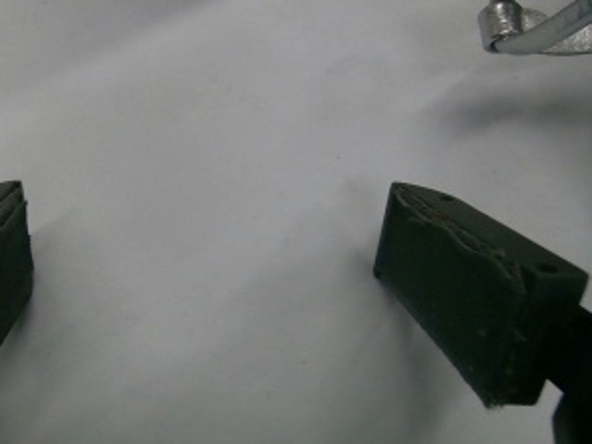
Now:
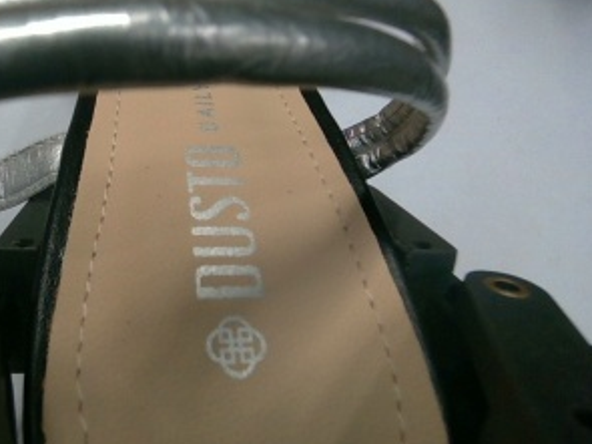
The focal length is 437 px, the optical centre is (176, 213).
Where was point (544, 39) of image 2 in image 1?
out of view
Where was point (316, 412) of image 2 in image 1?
out of view
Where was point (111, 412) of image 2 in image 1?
out of view
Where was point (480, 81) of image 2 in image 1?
out of view
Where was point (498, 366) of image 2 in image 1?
on the gripper
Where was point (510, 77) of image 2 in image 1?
out of view
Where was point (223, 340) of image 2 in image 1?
out of view
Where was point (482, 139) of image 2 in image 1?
out of view
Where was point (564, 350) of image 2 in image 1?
on the gripper
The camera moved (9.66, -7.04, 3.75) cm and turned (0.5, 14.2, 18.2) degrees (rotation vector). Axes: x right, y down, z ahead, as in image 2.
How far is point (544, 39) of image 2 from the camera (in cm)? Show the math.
Match in image 1: out of view, so can't triangulate
Depth ≈ 17.0 cm
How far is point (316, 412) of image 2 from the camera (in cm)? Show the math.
Match in image 1: out of view, so can't triangulate
Depth ≈ 4.8 cm
